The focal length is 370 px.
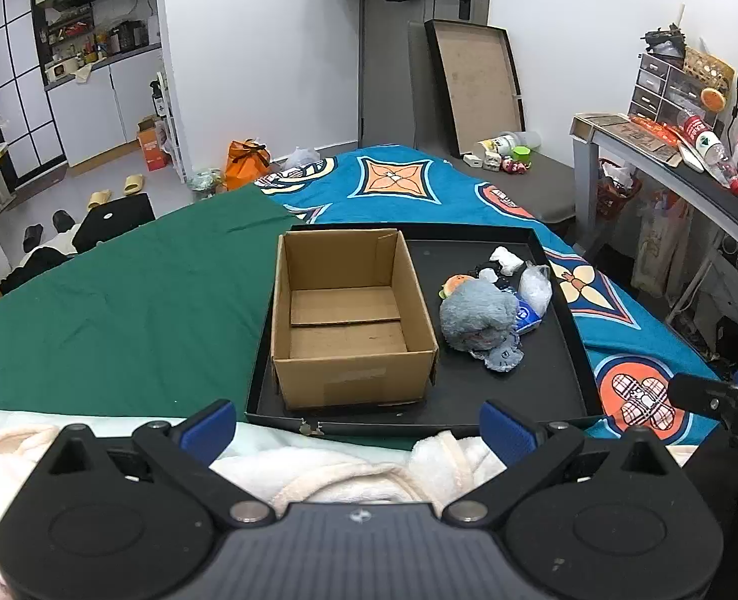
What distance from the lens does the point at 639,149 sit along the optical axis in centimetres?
44.7

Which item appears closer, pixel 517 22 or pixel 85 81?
pixel 517 22

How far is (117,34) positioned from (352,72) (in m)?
1.886

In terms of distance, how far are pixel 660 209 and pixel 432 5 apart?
110.8 cm

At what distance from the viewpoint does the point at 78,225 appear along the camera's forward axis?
1.420 metres

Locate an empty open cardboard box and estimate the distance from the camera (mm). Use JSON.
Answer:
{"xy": [348, 320], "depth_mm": 471}

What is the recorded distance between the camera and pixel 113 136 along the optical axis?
2005 mm

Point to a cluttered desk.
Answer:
(689,165)

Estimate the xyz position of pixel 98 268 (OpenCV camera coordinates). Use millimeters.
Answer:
(-514, -65, 575)

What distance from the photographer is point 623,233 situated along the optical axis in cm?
91.8

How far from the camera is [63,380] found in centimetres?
39.9

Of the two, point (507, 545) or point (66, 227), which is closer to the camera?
point (507, 545)

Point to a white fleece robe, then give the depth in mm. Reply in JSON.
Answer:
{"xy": [343, 475], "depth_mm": 273}

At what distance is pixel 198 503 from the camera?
0.058m

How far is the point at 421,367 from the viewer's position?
343 millimetres

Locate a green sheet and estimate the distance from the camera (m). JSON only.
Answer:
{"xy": [113, 305], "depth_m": 0.510}

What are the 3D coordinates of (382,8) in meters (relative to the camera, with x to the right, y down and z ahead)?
(0.072, -1.315, 1.304)

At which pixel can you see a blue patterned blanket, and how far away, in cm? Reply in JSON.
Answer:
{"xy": [404, 185], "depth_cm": 75.4}

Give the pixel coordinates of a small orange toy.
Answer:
[456, 283]

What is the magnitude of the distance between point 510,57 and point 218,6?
115.2cm

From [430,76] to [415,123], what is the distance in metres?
0.143

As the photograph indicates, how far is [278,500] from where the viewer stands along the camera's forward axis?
0.256m

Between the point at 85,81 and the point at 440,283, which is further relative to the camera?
the point at 85,81
